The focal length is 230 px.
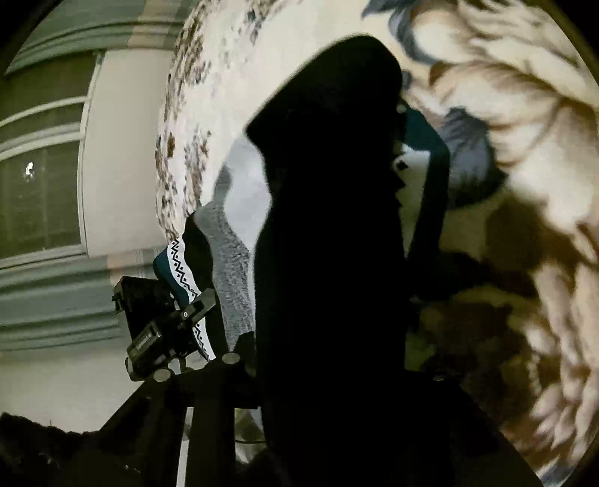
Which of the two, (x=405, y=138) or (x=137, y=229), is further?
(x=137, y=229)

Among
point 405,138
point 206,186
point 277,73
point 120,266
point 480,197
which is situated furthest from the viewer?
point 120,266

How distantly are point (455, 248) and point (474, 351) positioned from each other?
5.1cm

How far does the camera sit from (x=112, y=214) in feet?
3.465

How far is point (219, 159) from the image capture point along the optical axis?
276 millimetres

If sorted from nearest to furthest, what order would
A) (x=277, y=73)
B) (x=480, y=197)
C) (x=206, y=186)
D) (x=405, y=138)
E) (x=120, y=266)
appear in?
(x=480, y=197) → (x=405, y=138) → (x=277, y=73) → (x=206, y=186) → (x=120, y=266)

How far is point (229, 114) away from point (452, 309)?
30.1cm

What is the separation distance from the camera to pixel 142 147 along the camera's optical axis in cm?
101.9

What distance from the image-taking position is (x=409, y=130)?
9.1 centimetres

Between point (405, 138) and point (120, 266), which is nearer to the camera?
point (405, 138)

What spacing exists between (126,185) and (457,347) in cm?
151.8

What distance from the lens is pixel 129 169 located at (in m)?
1.024

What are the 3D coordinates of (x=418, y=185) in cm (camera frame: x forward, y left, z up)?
(9.6, -5.7, 3.3)

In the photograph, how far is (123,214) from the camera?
1.098 m

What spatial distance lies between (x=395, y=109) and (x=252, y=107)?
0.542 feet

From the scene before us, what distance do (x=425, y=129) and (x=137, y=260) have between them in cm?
149.2

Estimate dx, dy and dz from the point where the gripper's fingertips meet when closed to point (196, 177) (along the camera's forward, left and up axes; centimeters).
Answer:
(23.6, 17.8, 17.6)

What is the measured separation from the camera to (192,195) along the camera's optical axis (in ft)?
1.287

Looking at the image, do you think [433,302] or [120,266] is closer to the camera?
[433,302]

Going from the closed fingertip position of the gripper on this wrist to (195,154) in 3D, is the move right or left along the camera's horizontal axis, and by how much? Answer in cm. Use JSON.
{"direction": "left", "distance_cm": 19.0}

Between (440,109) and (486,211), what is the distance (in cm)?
4.9

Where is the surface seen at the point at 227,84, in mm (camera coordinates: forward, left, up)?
(246, 97, 238)

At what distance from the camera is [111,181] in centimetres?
98.2

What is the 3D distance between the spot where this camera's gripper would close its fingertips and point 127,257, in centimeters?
142.8

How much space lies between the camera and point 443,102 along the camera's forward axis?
71mm

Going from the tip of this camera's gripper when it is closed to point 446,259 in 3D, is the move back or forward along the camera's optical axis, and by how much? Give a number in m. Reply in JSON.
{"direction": "back", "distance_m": 0.038}

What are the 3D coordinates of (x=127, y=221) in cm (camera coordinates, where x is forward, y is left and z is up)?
(112.5, 103.5, 21.6)
